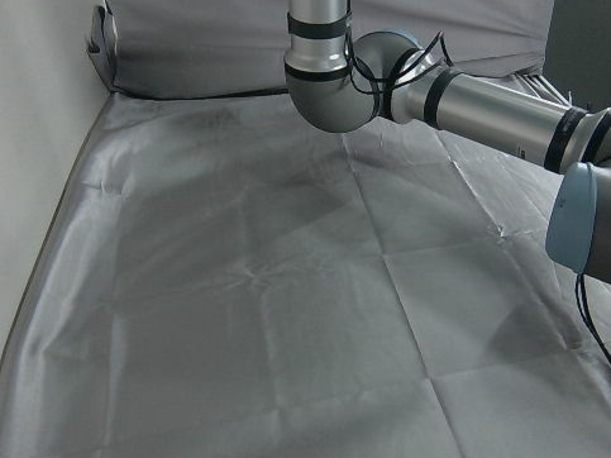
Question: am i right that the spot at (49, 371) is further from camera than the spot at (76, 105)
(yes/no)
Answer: no

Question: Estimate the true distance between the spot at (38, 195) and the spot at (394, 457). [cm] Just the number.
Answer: 55.2

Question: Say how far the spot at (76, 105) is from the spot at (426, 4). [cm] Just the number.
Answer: 76.3

